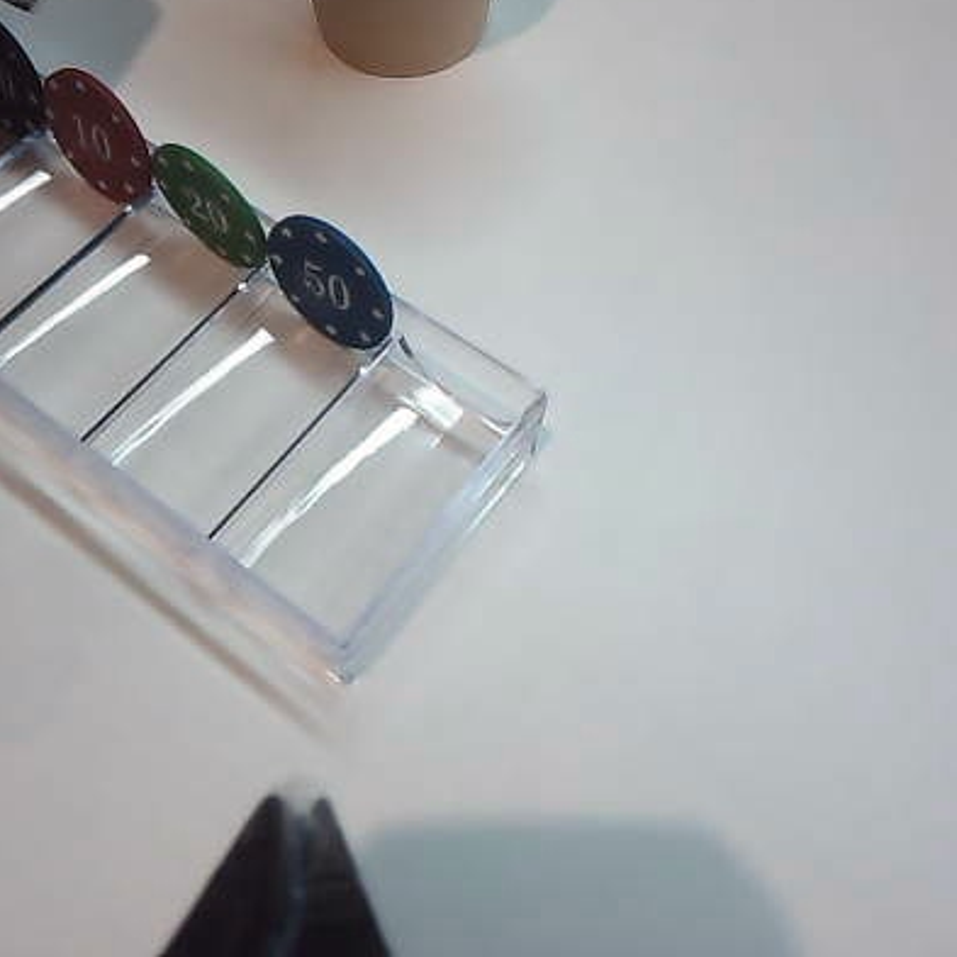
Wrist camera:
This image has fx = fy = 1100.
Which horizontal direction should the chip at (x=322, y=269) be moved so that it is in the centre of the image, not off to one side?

right

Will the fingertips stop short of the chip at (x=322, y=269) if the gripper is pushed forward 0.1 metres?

yes

